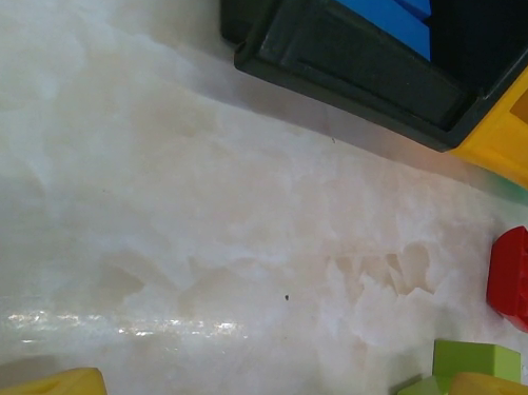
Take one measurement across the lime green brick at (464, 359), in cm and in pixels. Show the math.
True size ≈ 4.3 cm
Edge pixels: (434, 358), (521, 363)
Size in the image = √((521 - 434)² + (363 - 358)²) = 87 px
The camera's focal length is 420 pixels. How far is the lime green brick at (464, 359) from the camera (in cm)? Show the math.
Depth = focal length · true size / size in the image = 420 · 4.3 / 87 = 20.8 cm
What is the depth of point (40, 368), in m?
0.101
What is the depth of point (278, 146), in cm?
16.2
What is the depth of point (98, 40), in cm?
11.9
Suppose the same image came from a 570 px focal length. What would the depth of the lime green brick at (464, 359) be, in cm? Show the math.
Depth = focal length · true size / size in the image = 570 · 4.3 / 87 = 28.2 cm
